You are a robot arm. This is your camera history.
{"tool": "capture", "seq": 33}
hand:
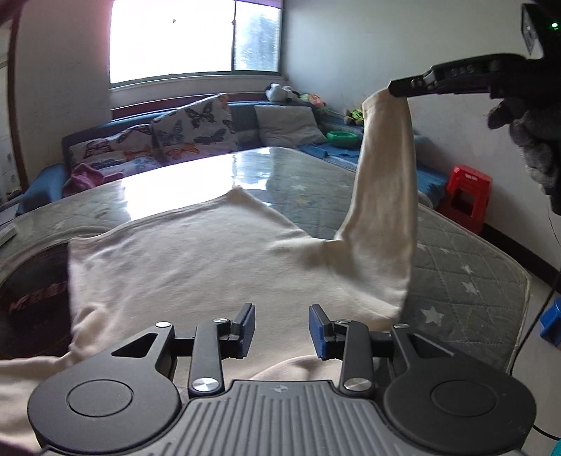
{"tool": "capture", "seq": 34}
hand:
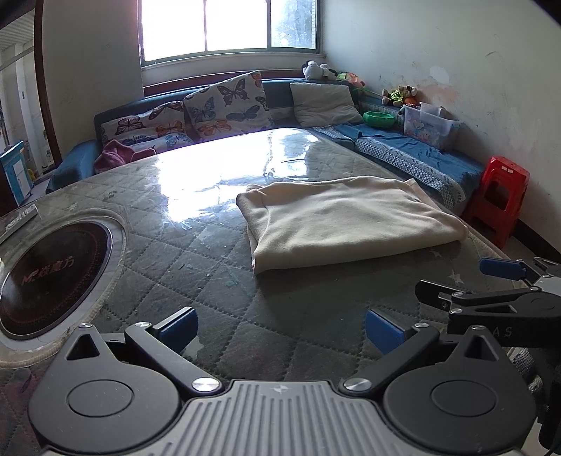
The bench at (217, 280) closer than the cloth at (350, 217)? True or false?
true

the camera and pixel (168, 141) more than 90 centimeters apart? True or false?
true

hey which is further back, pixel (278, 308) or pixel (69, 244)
pixel (69, 244)

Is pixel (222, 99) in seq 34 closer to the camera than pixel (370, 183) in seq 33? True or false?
false

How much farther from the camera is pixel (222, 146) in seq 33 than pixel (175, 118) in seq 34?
26.3 centimeters

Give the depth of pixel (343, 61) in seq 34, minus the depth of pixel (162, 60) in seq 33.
36.1 centimeters

